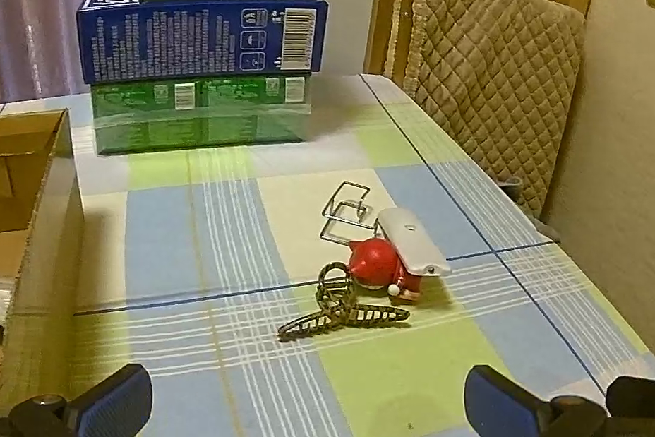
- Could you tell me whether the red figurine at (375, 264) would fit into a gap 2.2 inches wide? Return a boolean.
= True
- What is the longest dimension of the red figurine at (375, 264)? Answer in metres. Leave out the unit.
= 0.070
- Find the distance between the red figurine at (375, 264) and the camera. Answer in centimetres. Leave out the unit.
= 45.5
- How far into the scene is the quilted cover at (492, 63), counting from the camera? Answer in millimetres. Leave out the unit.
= 866
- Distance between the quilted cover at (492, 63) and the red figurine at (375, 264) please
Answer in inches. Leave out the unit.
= 23.4
